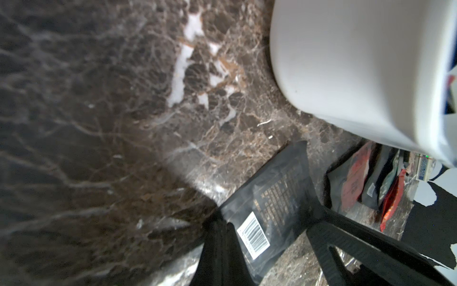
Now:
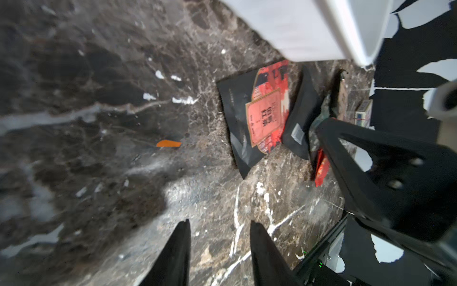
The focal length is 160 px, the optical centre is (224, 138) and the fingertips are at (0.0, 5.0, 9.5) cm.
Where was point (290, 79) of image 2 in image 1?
[370, 149]
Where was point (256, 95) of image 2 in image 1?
[349, 174]
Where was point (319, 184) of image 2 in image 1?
[383, 226]
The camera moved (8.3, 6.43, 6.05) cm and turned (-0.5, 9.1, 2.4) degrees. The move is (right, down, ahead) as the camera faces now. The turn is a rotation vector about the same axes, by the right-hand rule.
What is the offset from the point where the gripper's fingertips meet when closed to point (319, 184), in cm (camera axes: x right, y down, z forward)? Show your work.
Match in image 1: (383, 226)
Lens distortion: small, but non-square pixels can throw off triangulation
Depth ≈ 27.7 cm
Right of the camera ≈ 16.5 cm
Down from the camera ≈ 7.3 cm
From the fingertips = (right, down, depth) - fingertips = (16.5, 7.3, 27.7) - (0.0, 5.0, 9.5) = (16.5, 2.3, 18.2) cm
Between the fingers? no
